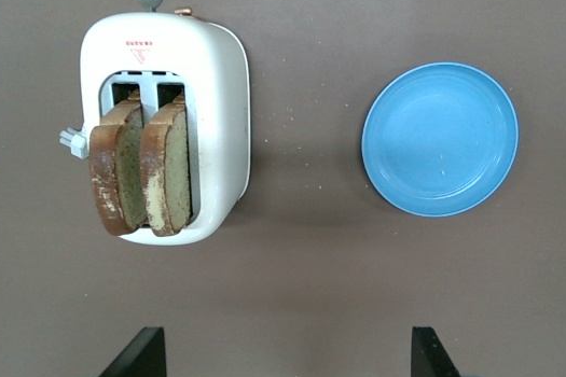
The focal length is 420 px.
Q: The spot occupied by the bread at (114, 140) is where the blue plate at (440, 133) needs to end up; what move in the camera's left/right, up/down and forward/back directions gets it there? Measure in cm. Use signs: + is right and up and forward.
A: [-32.2, -2.9, -21.7]
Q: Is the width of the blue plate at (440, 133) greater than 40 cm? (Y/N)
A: N.
